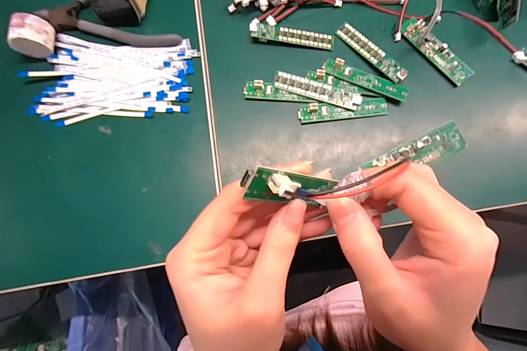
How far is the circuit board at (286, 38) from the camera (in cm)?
28.8
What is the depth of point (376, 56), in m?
0.28
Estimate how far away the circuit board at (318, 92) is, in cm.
27.2
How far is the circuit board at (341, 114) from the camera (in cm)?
27.1
